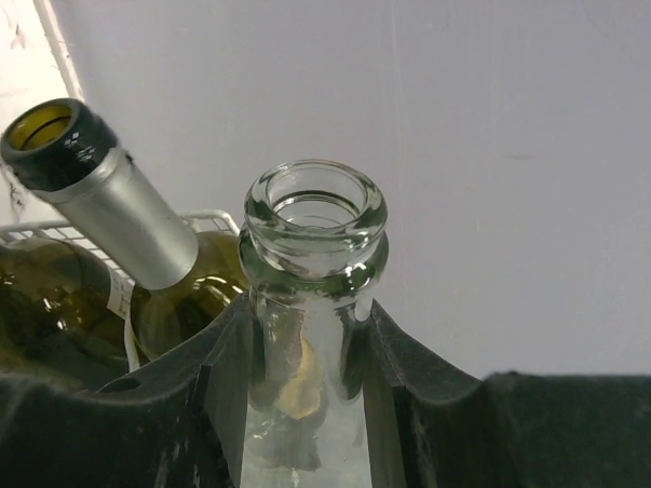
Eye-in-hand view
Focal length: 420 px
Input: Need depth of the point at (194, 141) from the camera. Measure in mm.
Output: 333 mm
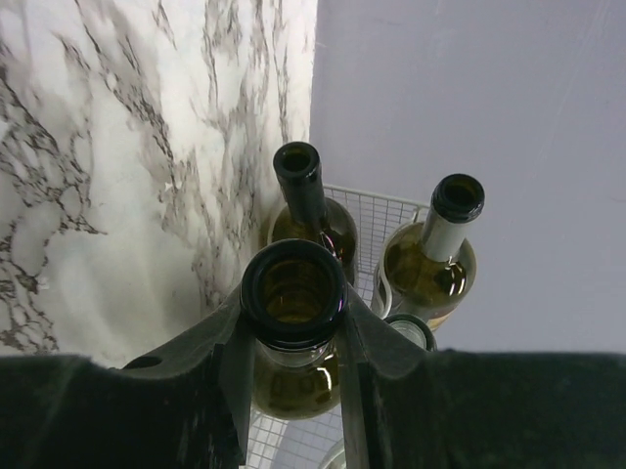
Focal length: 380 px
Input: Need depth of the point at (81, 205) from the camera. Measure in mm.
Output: 144 mm
